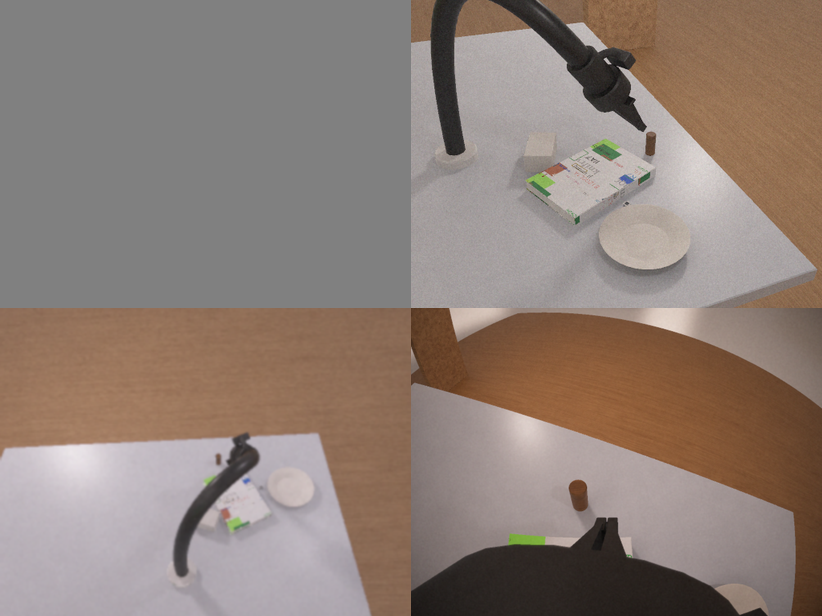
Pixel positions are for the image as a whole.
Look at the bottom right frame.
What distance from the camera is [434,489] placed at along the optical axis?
0.807 ft

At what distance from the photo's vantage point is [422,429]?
0.321 meters

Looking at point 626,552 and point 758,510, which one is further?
point 758,510

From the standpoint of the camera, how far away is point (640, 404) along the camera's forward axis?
170.9cm

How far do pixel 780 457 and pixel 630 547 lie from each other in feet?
7.049

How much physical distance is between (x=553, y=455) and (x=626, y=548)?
188 mm

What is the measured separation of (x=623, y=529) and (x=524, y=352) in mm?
2859

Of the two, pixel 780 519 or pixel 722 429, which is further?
pixel 722 429

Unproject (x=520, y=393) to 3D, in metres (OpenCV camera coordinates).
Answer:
(-0.931, -0.670, 1.685)

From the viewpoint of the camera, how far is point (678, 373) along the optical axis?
2.200m

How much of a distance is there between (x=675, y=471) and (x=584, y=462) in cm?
14.9

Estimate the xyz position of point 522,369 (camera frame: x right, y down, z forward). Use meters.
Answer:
(-1.094, -1.086, 1.965)

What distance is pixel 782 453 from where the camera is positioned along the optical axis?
160.2 centimetres

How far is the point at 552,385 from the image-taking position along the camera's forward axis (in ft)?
5.837

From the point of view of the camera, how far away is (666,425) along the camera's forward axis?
1579 mm

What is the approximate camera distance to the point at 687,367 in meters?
2.356
